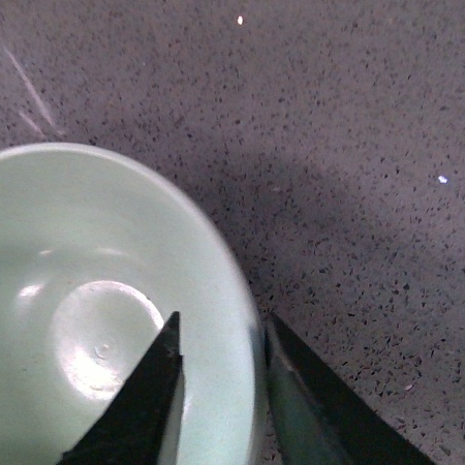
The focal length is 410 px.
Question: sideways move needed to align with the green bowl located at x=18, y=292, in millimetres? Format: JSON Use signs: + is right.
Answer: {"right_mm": -72}

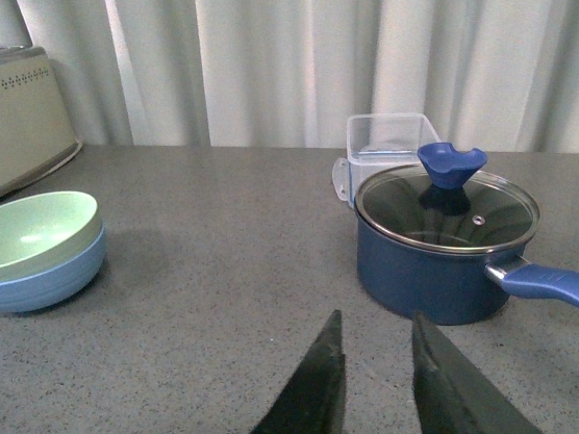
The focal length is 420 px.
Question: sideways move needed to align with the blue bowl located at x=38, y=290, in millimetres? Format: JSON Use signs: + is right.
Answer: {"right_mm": -264}

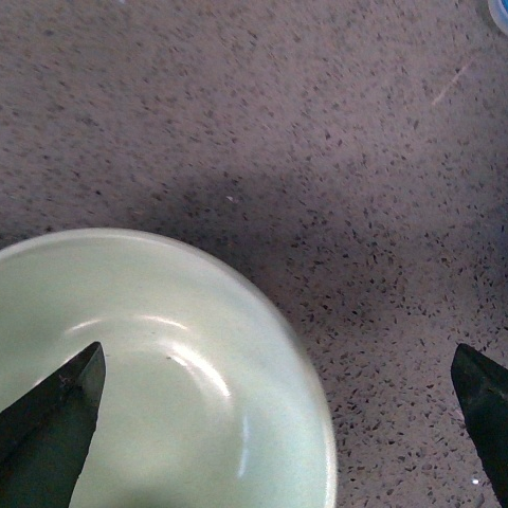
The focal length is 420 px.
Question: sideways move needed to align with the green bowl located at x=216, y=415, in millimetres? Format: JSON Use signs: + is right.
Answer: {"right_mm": -15}

